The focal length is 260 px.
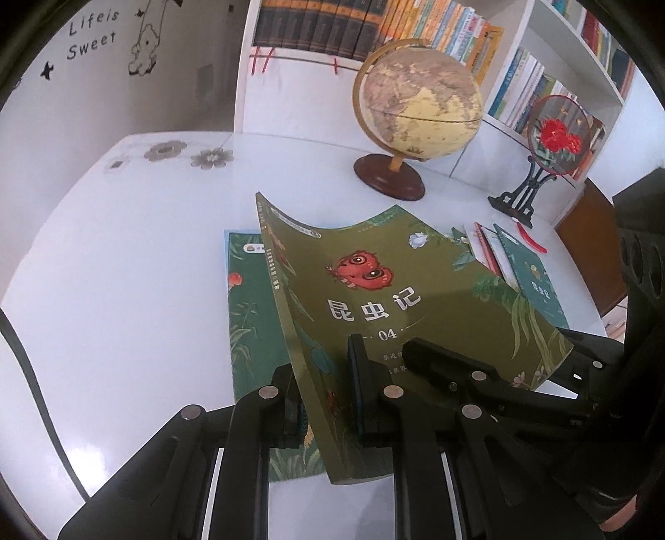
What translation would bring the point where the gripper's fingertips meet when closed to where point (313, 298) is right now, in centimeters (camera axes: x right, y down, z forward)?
(-0.9, -2.2, 1.6)

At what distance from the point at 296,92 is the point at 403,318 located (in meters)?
0.45

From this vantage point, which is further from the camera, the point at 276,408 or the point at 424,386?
the point at 424,386

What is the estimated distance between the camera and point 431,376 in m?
0.11

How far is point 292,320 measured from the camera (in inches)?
4.16

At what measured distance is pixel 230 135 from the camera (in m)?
0.43

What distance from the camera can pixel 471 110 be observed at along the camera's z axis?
9.78 inches

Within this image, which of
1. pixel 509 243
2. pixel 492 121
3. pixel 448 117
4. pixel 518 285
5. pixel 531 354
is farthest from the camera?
pixel 492 121

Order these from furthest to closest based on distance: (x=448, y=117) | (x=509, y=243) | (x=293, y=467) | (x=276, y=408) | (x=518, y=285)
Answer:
(x=509, y=243) > (x=518, y=285) > (x=448, y=117) > (x=293, y=467) > (x=276, y=408)

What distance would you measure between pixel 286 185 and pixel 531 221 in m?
0.68

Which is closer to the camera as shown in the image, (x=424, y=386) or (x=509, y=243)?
(x=424, y=386)

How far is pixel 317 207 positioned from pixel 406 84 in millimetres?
209

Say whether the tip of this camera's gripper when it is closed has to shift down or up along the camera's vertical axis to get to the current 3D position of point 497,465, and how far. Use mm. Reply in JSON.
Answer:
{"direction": "down", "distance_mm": 19}

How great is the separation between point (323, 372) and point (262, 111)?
1.620 ft

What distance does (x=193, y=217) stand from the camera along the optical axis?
0.28 metres

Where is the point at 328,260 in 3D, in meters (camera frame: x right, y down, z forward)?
(-0.001, -0.013, 0.198)

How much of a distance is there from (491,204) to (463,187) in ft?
0.28

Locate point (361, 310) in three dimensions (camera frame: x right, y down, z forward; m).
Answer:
(0.021, 0.023, 0.166)

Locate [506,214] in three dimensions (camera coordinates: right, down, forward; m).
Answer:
(0.439, -0.153, 0.512)

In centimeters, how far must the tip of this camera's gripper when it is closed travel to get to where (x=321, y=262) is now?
7.6

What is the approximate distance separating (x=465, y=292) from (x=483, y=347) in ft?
0.14

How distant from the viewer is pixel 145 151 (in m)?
0.35

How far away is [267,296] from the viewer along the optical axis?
213 mm

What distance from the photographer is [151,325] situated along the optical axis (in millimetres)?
189

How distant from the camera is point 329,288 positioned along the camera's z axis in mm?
168

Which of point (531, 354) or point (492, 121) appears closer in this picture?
point (531, 354)

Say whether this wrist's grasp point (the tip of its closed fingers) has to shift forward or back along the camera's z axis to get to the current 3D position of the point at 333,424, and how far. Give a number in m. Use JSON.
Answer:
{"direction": "back", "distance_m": 0.053}
